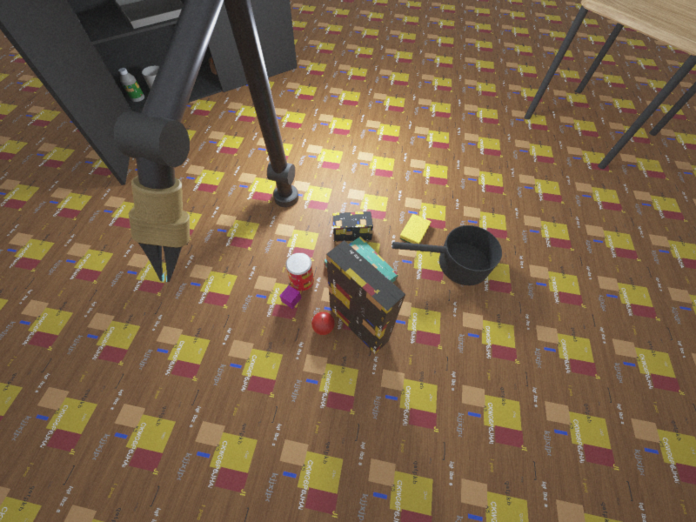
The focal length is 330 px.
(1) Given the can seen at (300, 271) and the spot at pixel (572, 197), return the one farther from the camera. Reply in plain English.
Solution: From the camera's viewpoint, the farther of the can seen at (300, 271) and the spot at pixel (572, 197) is the spot at pixel (572, 197).
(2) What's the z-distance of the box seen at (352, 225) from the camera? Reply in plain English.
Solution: The camera is separated from the box seen at (352, 225) by 107.7 cm.
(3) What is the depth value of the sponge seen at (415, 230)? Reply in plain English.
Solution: The camera is separated from the sponge seen at (415, 230) by 113.7 cm.
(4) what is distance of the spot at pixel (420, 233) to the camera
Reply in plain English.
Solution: In this image, the depth of the spot at pixel (420, 233) is roughly 112.9 cm.
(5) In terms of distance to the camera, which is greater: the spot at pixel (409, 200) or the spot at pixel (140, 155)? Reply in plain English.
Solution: Of the spot at pixel (409, 200) and the spot at pixel (140, 155), the more distant from the viewpoint is the spot at pixel (409, 200).
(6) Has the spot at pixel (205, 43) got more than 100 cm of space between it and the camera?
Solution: No.
